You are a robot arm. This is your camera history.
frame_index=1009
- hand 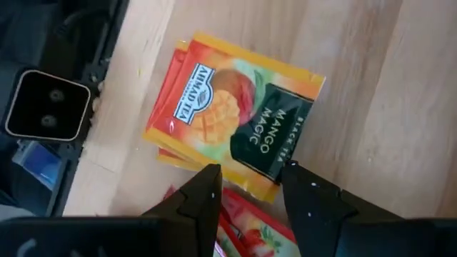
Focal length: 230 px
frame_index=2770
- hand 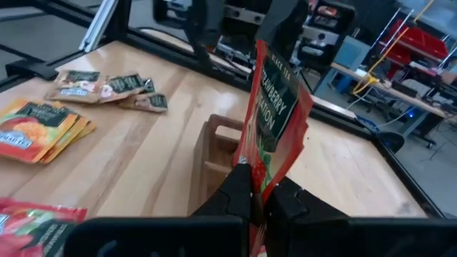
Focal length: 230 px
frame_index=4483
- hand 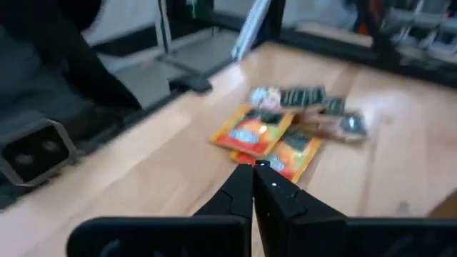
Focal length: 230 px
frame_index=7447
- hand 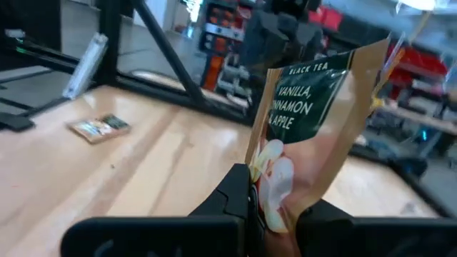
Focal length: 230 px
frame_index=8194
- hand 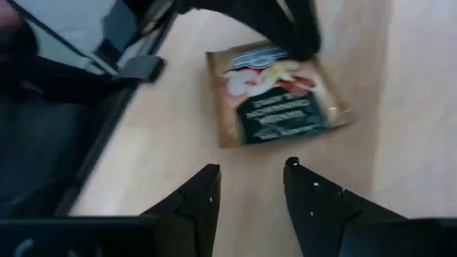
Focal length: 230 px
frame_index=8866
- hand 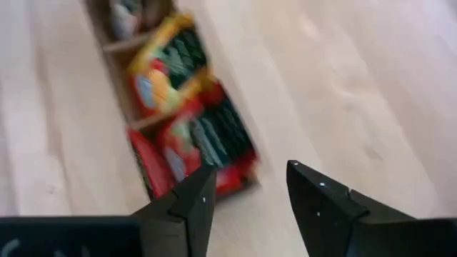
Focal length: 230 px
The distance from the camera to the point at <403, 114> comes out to 244 millimeters.
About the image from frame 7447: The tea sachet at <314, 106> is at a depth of 72 millimeters.
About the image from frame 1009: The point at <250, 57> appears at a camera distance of 119 millimeters.
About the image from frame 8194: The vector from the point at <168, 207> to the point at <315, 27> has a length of 121 millimeters.
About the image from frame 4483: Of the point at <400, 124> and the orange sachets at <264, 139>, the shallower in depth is the orange sachets at <264, 139>.
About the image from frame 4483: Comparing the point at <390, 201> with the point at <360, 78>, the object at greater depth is the point at <360, 78>.
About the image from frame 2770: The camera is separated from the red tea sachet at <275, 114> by 82 millimeters.
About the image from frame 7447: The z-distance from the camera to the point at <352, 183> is 455 millimeters.
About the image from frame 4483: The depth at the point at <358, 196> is 197 millimeters.
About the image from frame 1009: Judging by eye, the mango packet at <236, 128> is 118 millimeters from the camera.
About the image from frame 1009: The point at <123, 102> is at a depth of 173 millimeters.
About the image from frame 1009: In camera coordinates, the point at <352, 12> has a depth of 124 millimeters.
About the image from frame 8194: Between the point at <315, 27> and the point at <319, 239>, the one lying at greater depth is the point at <315, 27>.
